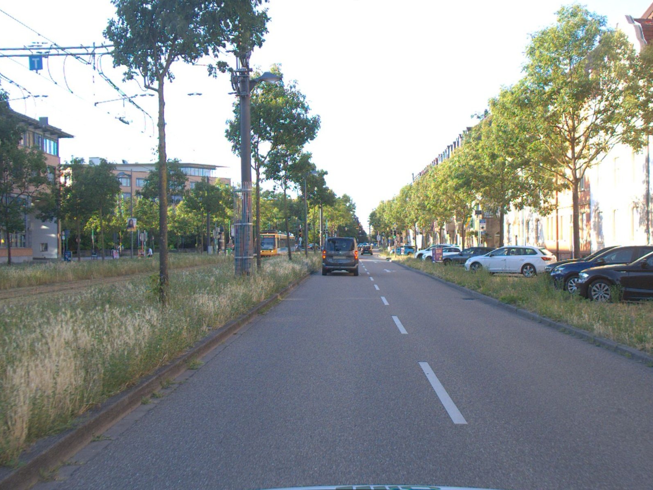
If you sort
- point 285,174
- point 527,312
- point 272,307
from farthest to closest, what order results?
point 285,174
point 272,307
point 527,312

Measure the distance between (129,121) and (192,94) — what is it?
382 cm

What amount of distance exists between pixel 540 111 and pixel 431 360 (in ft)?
72.1

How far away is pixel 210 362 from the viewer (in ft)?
27.9

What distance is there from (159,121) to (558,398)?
8.54 m

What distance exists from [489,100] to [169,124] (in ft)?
55.4

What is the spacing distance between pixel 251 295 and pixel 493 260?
1933 cm

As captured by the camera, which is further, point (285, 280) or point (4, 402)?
point (285, 280)

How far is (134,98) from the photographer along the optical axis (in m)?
19.6

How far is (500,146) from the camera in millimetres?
23507

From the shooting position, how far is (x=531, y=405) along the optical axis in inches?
255

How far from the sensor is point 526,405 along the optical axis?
6573 millimetres

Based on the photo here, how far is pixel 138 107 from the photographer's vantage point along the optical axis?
23413mm

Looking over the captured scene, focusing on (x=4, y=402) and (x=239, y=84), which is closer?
(x=4, y=402)

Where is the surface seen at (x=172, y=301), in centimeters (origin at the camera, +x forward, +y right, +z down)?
(972, -224, 79)

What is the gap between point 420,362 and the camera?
8655mm

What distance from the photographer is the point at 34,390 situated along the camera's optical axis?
197 inches

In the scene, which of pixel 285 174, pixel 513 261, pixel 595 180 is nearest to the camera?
pixel 513 261

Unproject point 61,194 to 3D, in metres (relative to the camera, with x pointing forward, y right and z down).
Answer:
(63.13, -24.91, -4.50)

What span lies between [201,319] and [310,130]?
1411cm

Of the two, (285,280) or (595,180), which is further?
(595,180)

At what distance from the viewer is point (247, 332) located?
11.6 m

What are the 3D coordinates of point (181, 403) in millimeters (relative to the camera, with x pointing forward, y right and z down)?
(6449, -1402, 1459)
